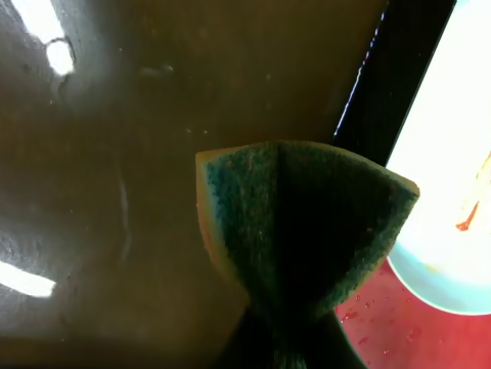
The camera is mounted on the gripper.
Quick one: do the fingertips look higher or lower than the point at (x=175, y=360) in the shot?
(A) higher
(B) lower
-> A
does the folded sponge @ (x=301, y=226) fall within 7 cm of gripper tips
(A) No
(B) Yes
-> B
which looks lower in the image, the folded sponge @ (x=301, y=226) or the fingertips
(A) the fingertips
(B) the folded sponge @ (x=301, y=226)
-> A
